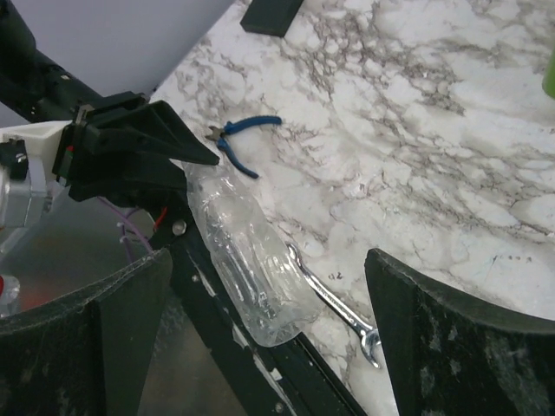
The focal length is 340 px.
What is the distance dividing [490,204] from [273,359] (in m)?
0.360

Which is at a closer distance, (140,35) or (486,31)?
(486,31)

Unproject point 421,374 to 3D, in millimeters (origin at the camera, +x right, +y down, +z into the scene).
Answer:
(37, 43, 89)

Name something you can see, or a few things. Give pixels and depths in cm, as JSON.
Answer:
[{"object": "bottle", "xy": [241, 256], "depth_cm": 27.8}]

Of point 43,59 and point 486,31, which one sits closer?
point 43,59

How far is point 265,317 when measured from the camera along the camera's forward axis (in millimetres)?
245

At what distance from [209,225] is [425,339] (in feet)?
0.783

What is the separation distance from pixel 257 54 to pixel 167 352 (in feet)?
1.878

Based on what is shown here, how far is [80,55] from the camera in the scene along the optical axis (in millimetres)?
675

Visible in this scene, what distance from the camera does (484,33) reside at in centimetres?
49.1

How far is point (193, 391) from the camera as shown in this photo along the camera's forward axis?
524mm

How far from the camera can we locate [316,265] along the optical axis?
50.2 cm

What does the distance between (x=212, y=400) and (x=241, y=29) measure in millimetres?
692

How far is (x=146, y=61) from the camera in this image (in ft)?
2.504

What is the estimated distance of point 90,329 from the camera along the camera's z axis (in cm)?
8.5

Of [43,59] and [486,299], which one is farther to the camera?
[486,299]

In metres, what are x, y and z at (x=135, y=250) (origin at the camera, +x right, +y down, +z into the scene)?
(-0.280, 0.076, 0.655)

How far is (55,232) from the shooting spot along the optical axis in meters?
0.770
